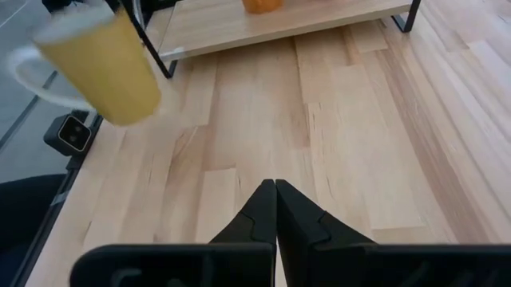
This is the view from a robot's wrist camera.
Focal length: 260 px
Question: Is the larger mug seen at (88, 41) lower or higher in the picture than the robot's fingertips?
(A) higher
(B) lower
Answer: (A)

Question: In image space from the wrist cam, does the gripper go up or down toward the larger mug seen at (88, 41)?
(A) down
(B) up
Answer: (B)

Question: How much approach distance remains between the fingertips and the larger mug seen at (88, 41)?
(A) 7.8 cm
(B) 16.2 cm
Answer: (B)

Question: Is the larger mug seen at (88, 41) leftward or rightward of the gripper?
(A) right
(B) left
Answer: (B)

